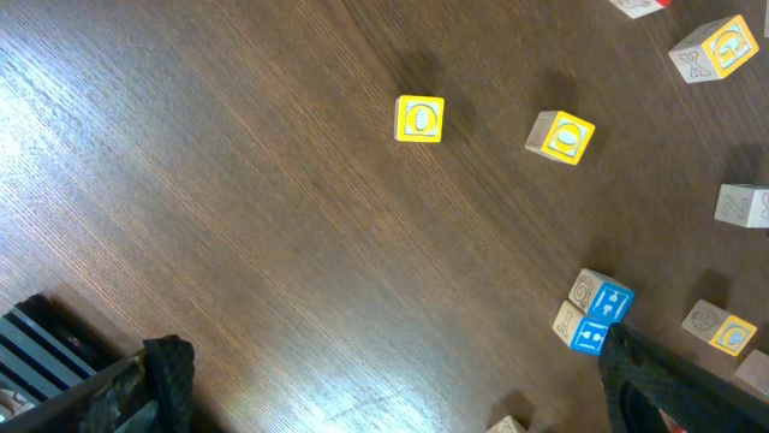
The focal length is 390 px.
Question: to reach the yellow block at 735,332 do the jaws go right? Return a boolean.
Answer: true

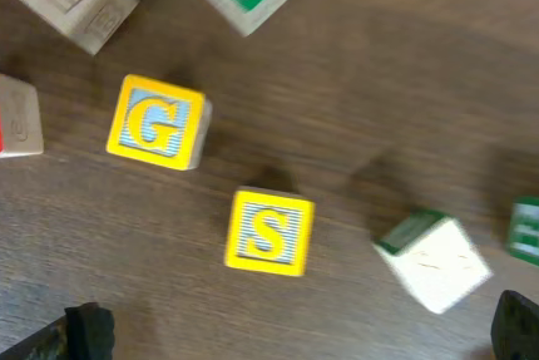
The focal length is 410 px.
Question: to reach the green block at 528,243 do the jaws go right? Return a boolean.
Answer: true

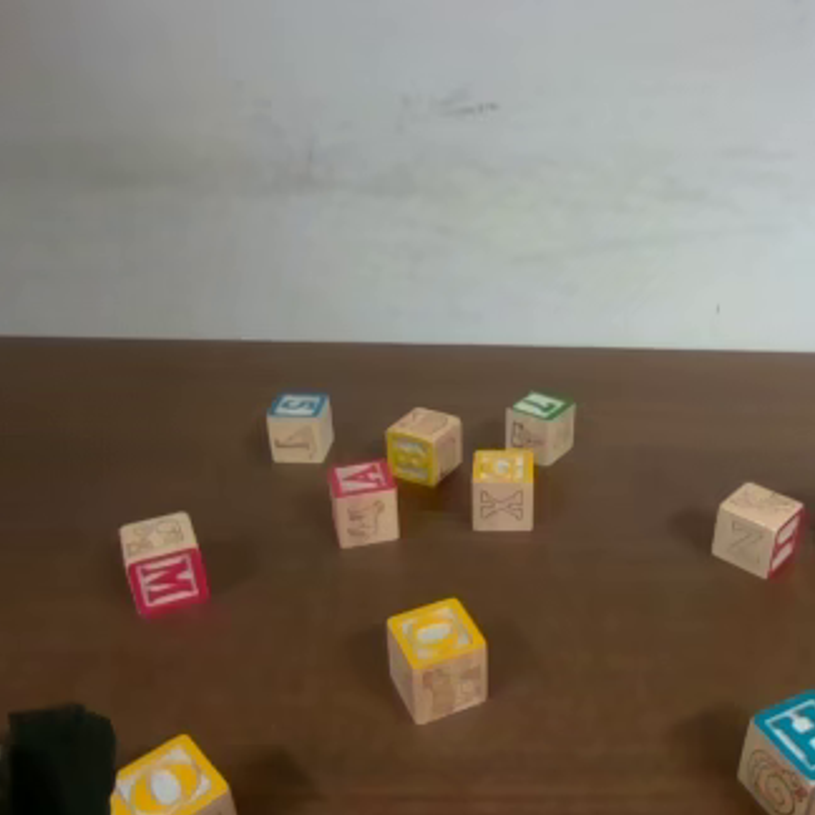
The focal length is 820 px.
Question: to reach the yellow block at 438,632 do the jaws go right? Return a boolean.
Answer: false

